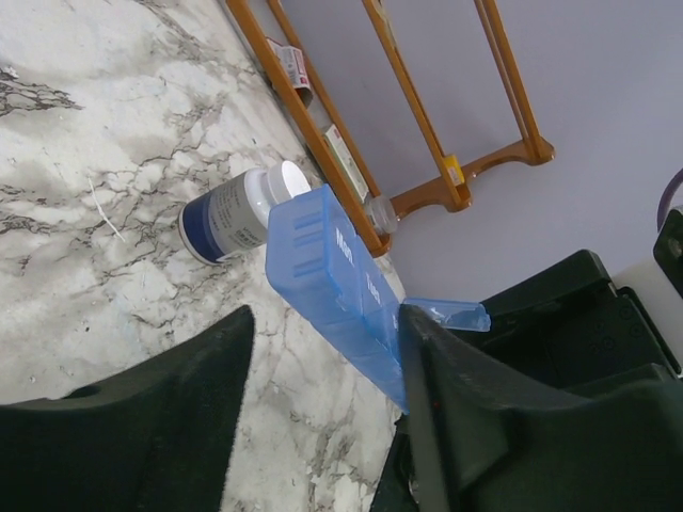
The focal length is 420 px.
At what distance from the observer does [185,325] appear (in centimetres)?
26.4

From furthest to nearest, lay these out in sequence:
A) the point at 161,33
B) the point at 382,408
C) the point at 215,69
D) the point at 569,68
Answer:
the point at 569,68
the point at 382,408
the point at 215,69
the point at 161,33

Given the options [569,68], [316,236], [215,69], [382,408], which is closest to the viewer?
[316,236]

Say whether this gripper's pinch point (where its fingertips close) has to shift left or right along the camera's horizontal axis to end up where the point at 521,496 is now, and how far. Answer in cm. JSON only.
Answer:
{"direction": "right", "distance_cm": 2.7}

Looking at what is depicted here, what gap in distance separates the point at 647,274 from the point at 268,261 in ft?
0.667

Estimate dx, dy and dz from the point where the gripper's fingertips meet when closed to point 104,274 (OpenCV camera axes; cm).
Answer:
(-12.3, -1.1, 7.5)

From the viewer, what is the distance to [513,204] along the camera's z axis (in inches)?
29.01

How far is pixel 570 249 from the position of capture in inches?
28.75

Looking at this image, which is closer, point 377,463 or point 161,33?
point 161,33

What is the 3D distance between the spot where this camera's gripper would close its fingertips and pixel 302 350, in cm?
24.1

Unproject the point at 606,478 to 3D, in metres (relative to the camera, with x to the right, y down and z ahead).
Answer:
(0.021, 0.017, 0.033)

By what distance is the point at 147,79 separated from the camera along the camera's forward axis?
1.053 ft

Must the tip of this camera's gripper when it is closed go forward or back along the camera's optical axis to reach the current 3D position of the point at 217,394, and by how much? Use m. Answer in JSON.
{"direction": "back", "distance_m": 0.059}

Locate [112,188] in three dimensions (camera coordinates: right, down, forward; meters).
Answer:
(-0.141, -0.044, 0.252)

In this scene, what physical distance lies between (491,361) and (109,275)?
21.1 centimetres

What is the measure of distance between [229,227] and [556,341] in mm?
210

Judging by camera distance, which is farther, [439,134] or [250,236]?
[439,134]

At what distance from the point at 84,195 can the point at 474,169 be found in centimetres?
60.9

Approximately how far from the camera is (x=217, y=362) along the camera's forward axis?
9.4 centimetres

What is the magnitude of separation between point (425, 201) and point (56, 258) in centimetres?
57.1

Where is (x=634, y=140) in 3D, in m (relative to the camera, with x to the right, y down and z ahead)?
(0.461, -0.194, 0.660)

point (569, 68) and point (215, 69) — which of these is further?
point (569, 68)

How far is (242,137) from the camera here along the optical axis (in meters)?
0.429

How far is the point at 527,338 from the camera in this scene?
0.805 ft

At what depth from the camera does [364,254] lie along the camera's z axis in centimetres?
15.2

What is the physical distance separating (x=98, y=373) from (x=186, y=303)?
7.6 cm

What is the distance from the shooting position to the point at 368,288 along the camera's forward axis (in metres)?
0.145
